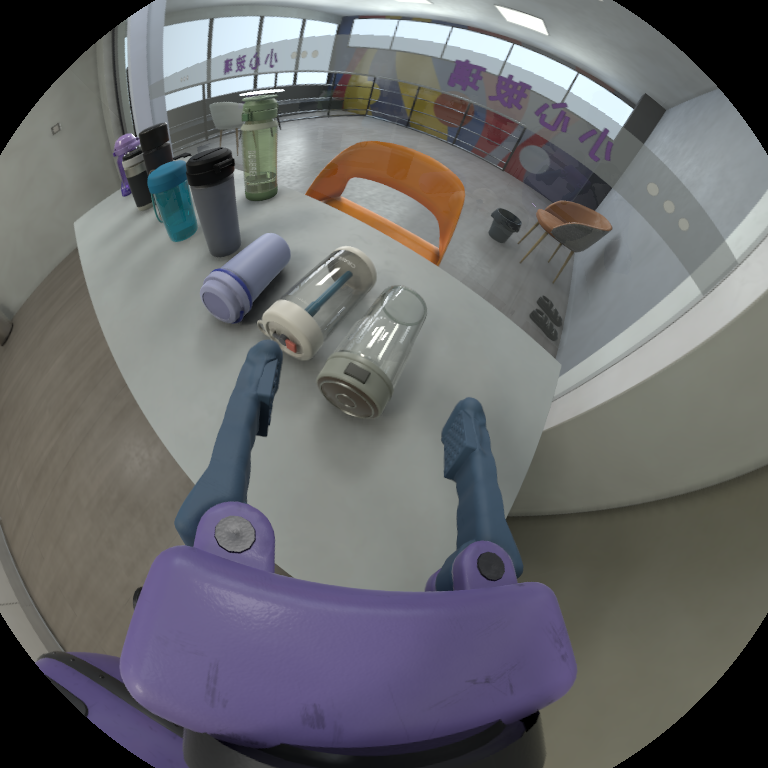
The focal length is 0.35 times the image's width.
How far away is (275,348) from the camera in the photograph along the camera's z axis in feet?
0.370

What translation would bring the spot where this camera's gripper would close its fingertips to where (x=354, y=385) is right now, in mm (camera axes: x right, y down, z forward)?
(-18, -4, 103)

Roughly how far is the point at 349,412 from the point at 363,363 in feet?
0.228

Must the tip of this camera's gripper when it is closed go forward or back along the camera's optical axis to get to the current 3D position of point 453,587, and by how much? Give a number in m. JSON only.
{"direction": "back", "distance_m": 0.081}

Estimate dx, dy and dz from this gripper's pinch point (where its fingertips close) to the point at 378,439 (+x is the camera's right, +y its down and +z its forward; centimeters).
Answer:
(0.2, 5.7, 16.3)

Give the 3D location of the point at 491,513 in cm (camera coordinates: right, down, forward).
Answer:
(3.6, 4.3, 7.8)

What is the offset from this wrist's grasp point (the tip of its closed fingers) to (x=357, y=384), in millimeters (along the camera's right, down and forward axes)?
(-16, -5, 103)

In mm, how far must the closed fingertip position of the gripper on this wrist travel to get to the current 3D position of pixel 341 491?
174

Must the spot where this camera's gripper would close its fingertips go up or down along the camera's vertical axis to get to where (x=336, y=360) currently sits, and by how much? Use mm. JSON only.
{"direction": "up", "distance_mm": 27}

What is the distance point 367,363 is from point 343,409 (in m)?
0.071

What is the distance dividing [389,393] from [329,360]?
0.224ft

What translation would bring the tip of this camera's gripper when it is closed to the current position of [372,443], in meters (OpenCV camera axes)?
(-0.005, 0.061, 0.160)

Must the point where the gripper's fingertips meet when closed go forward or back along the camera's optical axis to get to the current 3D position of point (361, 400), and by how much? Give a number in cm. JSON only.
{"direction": "forward", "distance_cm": 11.8}

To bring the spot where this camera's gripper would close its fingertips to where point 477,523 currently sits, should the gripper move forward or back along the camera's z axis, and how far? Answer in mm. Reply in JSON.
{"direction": "back", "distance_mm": 60}

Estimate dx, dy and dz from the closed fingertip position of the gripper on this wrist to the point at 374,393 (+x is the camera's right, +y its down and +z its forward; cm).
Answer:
(-0.1, 0.4, 11.0)

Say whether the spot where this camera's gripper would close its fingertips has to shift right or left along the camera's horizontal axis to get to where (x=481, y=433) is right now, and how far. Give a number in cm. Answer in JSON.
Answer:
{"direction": "right", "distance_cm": 5.3}

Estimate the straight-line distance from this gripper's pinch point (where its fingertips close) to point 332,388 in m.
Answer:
0.132

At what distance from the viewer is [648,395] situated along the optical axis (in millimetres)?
278

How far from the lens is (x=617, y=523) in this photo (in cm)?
44.3

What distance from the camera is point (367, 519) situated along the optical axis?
259 mm
